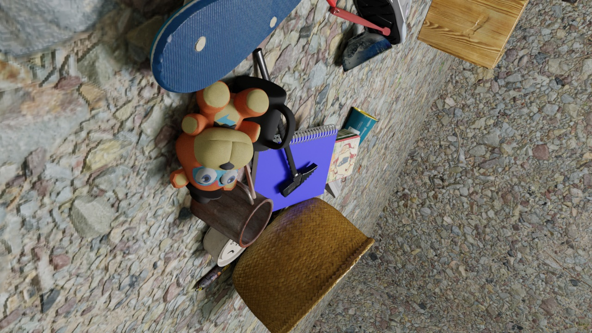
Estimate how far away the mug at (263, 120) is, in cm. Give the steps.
Opposite edges: (252, 76), (280, 149)
True span across the view ≈ 11.5 cm
Span in the image = √((280 - 252)² + (149 - 76)²) = 78 px
Focal length ≈ 420 px
Depth = focal length · true span / span in the image = 420 · 11.5 / 78 = 61.9 cm
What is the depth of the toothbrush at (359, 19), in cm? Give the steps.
Opposite edges: (330, 9), (390, 32)
True span across the view ≈ 12.9 cm
Span in the image = √((390 - 330)² + (32 - 9)²) = 64 px
Depth = focal length · true span / span in the image = 420 · 12.9 / 64 = 84.7 cm
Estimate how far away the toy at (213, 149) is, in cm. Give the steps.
Opposite edges: (242, 90), (206, 202)
True span across the view ≈ 15.8 cm
Span in the image = √((242 - 206)² + (202 - 90)²) = 118 px
Depth = focal length · true span / span in the image = 420 · 15.8 / 118 = 56.2 cm
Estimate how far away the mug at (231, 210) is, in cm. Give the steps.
Opposite edges: (193, 199), (256, 239)
True span across the view ≈ 12.1 cm
Span in the image = √((256 - 193)² + (239 - 199)²) = 75 px
Depth = focal length · true span / span in the image = 420 · 12.1 / 75 = 67.8 cm
